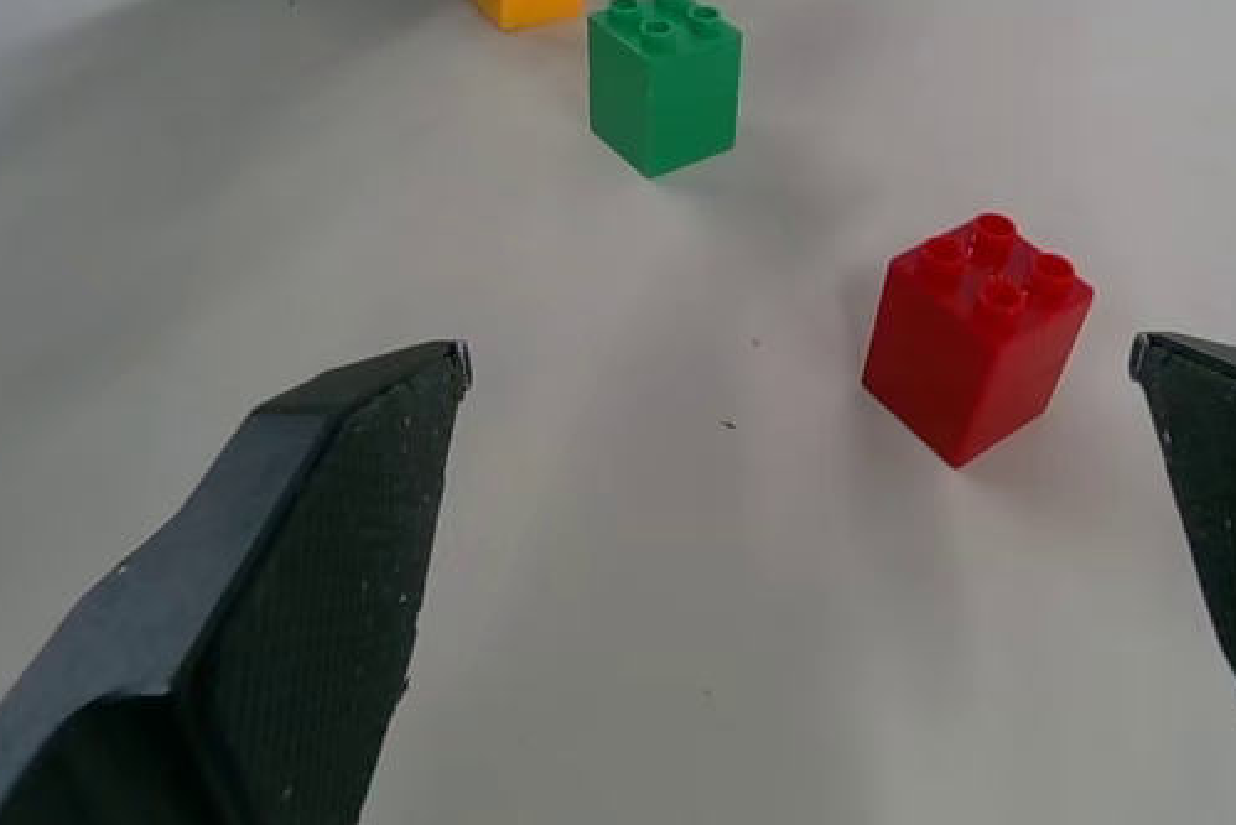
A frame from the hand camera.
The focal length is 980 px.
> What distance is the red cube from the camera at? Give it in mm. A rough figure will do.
Around 194 millimetres.
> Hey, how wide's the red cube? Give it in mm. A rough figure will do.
My estimate is 48 millimetres.
